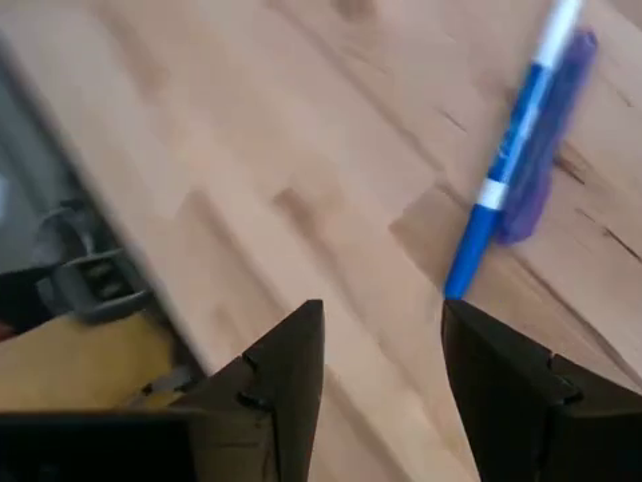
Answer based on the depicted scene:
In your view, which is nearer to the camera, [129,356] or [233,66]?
[233,66]

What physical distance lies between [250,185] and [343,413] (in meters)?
0.152

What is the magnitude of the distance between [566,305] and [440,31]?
13.7cm

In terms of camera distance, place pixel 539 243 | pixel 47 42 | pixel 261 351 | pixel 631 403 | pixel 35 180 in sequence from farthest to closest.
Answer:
pixel 35 180, pixel 47 42, pixel 539 243, pixel 261 351, pixel 631 403

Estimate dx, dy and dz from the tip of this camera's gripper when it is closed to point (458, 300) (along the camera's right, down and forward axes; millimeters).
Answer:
(16, -4, -6)

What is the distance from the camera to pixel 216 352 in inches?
12.67

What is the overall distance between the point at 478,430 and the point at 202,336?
0.898ft

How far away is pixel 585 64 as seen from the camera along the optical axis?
16.4cm

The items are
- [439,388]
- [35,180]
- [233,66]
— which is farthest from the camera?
[35,180]

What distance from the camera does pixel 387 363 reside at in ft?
0.787

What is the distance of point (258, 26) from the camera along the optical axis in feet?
0.849

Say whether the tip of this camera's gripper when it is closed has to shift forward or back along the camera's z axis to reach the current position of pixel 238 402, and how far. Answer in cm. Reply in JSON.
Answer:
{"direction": "back", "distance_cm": 4.8}

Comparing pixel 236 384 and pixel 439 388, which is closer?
pixel 236 384

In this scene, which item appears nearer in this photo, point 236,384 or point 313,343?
point 236,384

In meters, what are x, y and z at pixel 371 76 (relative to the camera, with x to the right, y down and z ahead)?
(0.026, -0.084, 0.222)

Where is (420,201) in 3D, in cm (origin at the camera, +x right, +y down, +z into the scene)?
(5.0, -2.0, 21.6)

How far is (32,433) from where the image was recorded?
3.7cm

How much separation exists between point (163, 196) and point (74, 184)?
127 millimetres

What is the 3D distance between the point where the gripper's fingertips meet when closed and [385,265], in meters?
0.125

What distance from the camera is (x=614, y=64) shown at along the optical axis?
162mm

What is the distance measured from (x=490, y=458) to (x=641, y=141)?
14.8 centimetres

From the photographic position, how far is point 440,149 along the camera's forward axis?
0.676 feet

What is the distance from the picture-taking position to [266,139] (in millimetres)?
267

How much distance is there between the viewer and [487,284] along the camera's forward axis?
202mm

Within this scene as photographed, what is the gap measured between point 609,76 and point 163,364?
0.348 m

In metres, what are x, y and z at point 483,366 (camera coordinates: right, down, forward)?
(0.030, 0.023, 0.078)

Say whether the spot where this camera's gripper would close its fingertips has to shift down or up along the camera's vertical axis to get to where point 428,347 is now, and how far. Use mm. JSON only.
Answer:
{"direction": "down", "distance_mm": 37}
